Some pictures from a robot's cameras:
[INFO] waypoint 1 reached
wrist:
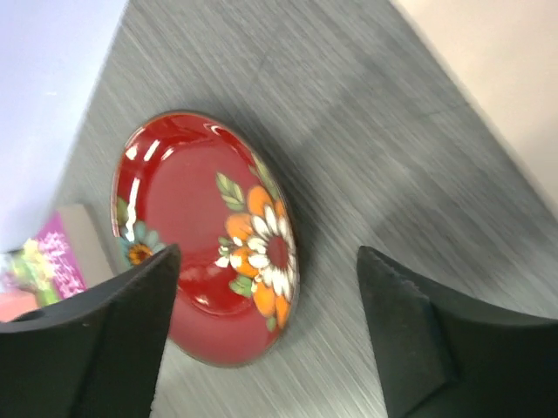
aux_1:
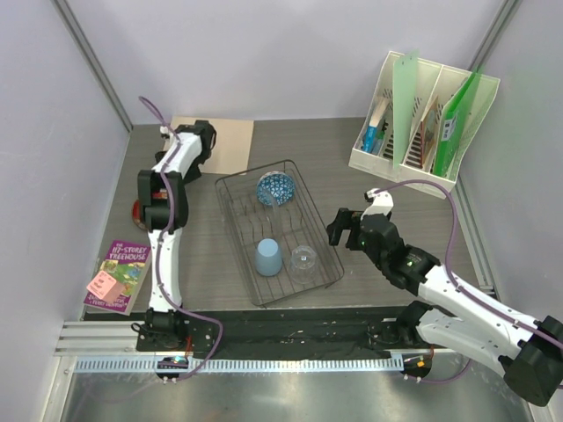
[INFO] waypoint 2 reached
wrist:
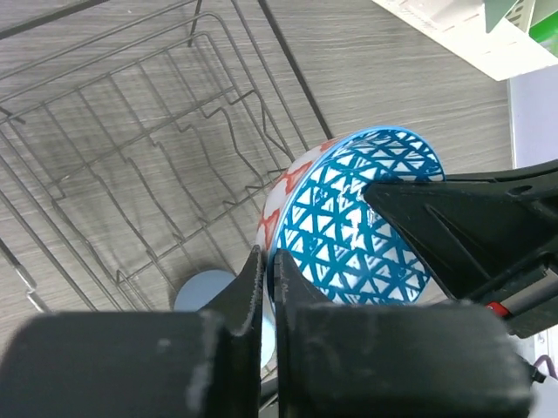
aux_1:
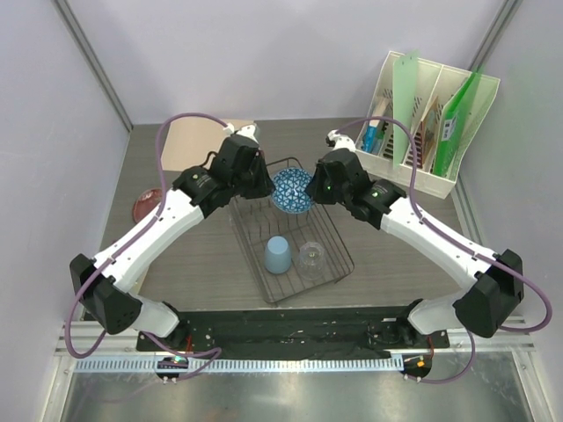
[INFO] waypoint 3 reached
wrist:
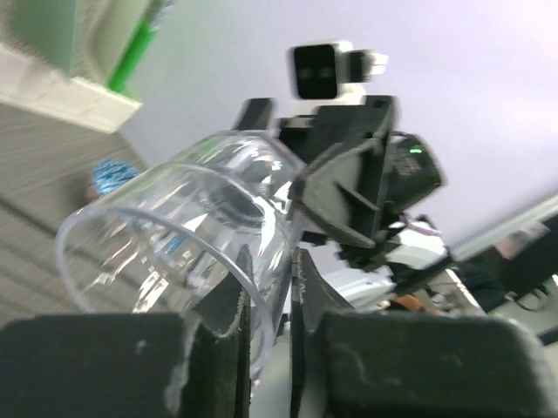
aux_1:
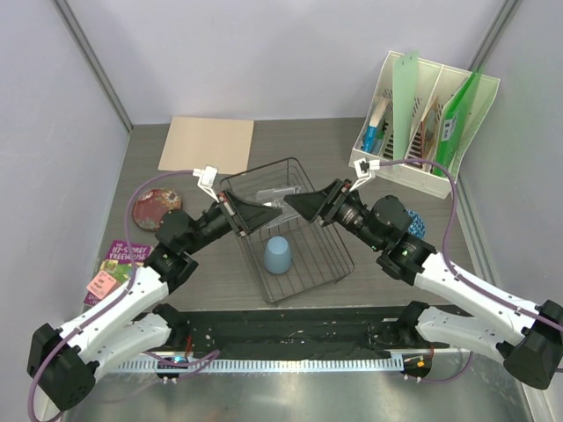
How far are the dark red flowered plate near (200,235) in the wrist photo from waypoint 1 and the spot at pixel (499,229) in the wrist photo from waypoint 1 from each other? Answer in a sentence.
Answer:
Going straight from the dark red flowered plate near (200,235) in the wrist photo from waypoint 1 to the spot at pixel (499,229) in the wrist photo from waypoint 1 covers 160 mm.
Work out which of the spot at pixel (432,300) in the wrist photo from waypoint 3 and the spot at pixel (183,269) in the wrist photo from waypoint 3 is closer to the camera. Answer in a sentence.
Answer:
The spot at pixel (432,300) in the wrist photo from waypoint 3 and the spot at pixel (183,269) in the wrist photo from waypoint 3 differ in depth, and the closer of them is the spot at pixel (183,269) in the wrist photo from waypoint 3.
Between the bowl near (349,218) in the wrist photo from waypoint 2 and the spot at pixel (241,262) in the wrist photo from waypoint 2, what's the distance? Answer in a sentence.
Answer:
Measured point to point, the bowl near (349,218) in the wrist photo from waypoint 2 and the spot at pixel (241,262) in the wrist photo from waypoint 2 are 215 mm apart.
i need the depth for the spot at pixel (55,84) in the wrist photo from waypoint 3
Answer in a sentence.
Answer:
The camera sees the spot at pixel (55,84) in the wrist photo from waypoint 3 at a depth of 515 mm.
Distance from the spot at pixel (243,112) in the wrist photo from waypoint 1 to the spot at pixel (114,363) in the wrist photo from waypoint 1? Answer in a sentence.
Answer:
Measured in 3D, the distance from the spot at pixel (114,363) in the wrist photo from waypoint 1 to the spot at pixel (243,112) in the wrist photo from waypoint 1 is 142 mm.
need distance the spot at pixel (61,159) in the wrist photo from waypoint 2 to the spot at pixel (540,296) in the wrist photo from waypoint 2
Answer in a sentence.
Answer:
The 3D distance between the spot at pixel (61,159) in the wrist photo from waypoint 2 and the spot at pixel (540,296) in the wrist photo from waypoint 2 comes to 370 mm.
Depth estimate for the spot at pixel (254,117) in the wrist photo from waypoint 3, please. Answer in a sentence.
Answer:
Along the camera's viewing axis, the spot at pixel (254,117) in the wrist photo from waypoint 3 is 255 mm out.
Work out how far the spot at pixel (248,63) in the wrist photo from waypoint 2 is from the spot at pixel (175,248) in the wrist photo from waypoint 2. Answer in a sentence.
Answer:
The distance from the spot at pixel (248,63) in the wrist photo from waypoint 2 to the spot at pixel (175,248) in the wrist photo from waypoint 2 is 222 mm.
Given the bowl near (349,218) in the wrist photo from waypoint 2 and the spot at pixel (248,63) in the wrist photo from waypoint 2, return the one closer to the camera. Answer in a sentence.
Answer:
Of the bowl near (349,218) in the wrist photo from waypoint 2 and the spot at pixel (248,63) in the wrist photo from waypoint 2, nearest the camera position is the bowl near (349,218) in the wrist photo from waypoint 2.
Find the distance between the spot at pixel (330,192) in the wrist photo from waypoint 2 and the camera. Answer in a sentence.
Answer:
Judging by eye, the spot at pixel (330,192) in the wrist photo from waypoint 2 is 201 mm from the camera.
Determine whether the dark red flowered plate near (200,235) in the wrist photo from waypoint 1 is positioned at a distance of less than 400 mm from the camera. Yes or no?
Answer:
Yes
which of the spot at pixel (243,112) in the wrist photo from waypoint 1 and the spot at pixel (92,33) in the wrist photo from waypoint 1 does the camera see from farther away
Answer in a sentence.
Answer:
For the spot at pixel (243,112) in the wrist photo from waypoint 1 versus the spot at pixel (92,33) in the wrist photo from waypoint 1, the deeper object is the spot at pixel (92,33) in the wrist photo from waypoint 1.
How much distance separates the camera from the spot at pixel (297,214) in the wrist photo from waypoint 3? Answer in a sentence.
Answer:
The distance between the lens and the spot at pixel (297,214) in the wrist photo from waypoint 3 is 155 mm.
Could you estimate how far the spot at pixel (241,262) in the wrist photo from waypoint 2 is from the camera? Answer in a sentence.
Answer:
The camera sees the spot at pixel (241,262) in the wrist photo from waypoint 2 at a depth of 400 mm.
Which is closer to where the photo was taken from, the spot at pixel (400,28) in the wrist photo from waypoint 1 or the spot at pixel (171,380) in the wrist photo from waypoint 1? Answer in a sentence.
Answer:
Checking the spot at pixel (400,28) in the wrist photo from waypoint 1 against the spot at pixel (171,380) in the wrist photo from waypoint 1, the one with less depth is the spot at pixel (400,28) in the wrist photo from waypoint 1.
